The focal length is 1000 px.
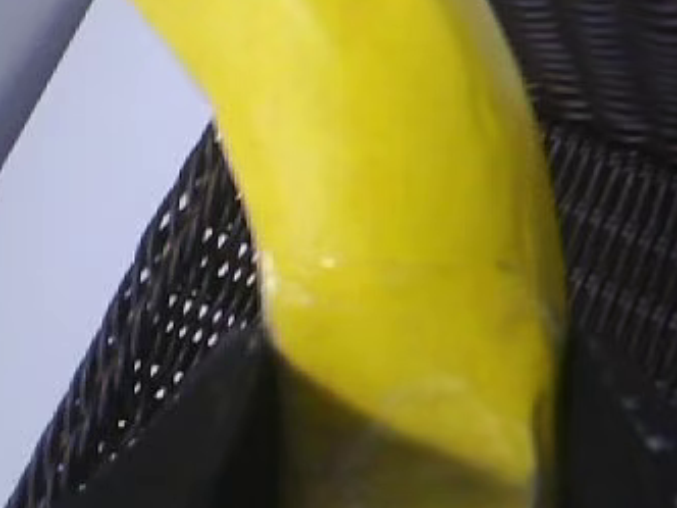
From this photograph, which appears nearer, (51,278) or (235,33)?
(235,33)

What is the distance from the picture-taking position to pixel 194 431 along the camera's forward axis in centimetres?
9.5

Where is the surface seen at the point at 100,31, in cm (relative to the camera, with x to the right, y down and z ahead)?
(-10.9, -10.2, 45.8)

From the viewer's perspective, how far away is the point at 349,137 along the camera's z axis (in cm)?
9.7

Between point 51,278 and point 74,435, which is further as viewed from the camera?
point 51,278

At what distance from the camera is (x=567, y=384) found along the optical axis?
109 mm

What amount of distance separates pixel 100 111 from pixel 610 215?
23.7 cm

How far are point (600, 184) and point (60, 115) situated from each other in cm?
25.6

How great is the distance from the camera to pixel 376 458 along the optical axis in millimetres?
104

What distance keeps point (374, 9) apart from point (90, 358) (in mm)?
226

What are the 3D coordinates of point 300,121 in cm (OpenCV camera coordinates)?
(-0.4, -1.3, 9.8)

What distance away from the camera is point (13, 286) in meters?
0.446

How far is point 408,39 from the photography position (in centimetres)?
9.6

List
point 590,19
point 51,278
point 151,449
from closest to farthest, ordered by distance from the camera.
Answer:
1. point 151,449
2. point 590,19
3. point 51,278

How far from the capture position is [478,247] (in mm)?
99

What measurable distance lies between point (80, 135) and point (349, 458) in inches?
14.57

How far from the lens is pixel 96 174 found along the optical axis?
0.439 m
